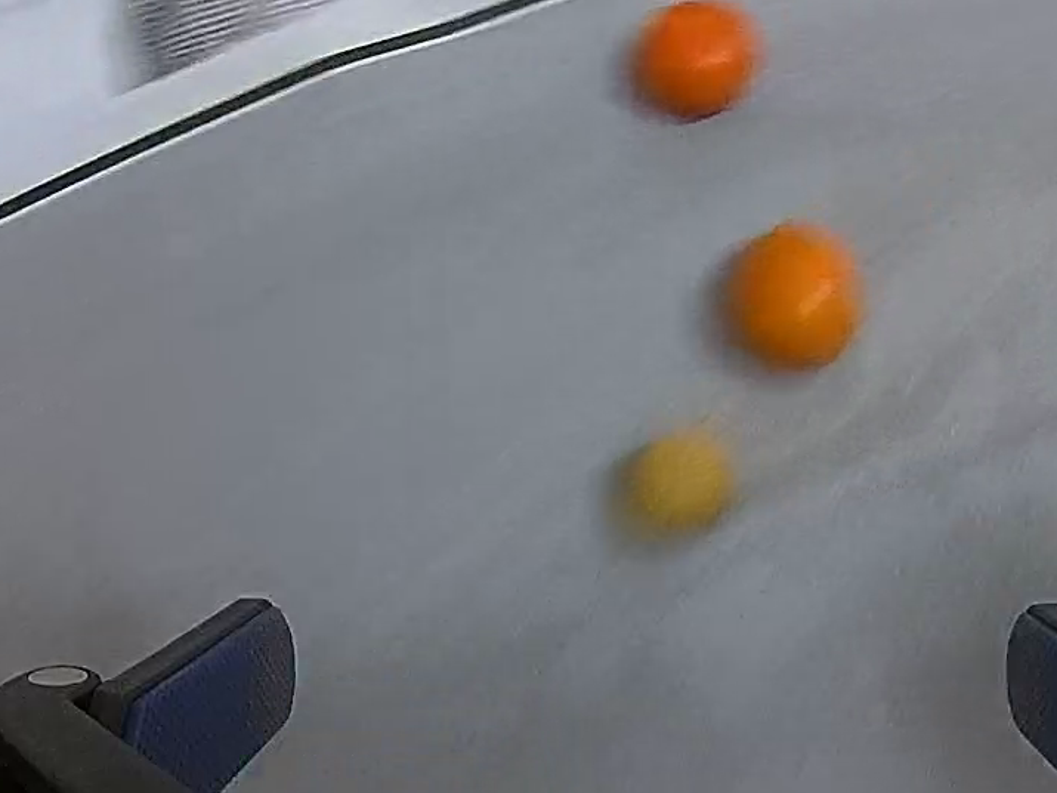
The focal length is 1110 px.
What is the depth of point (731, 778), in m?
0.258
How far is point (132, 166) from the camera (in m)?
0.342
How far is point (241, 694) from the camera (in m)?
0.120
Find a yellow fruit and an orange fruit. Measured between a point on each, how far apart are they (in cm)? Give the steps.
Yellow fruit: pixel (676, 483), depth ≈ 28.1 cm
Orange fruit: pixel (791, 289), depth ≈ 29.7 cm
Difference in the image plane ≈ 5.9 cm
Depth difference = 29.7 − 28.1 = 1.6 cm
Straight-line distance = √(difference in the image plane² + depth difference²) = √(5.9² + 1.6²) = 6.1 cm
